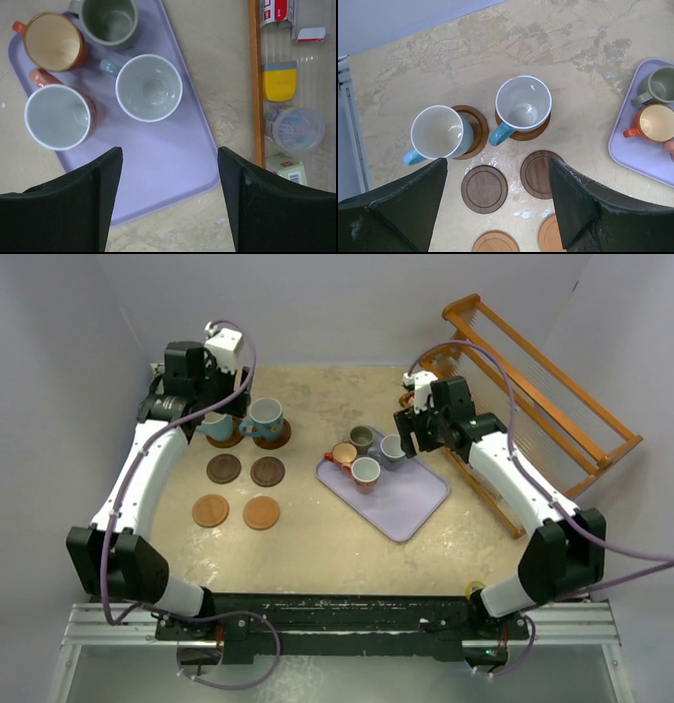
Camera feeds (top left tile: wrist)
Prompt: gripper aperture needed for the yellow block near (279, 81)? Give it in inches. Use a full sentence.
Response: Edge to edge, the yellow block near (279, 81) spans 2in.

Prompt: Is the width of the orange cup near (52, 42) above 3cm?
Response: Yes

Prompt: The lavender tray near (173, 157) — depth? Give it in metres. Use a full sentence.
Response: The lavender tray near (173, 157) appears at a camera distance of 0.31m.

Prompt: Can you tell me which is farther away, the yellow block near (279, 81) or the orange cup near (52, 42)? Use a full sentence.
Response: As for the yellow block near (279, 81) and the orange cup near (52, 42), the farther away is the yellow block.

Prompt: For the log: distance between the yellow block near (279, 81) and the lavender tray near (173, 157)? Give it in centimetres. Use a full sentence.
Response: Measured in 3D, the distance from the yellow block near (279, 81) to the lavender tray near (173, 157) is 18cm.

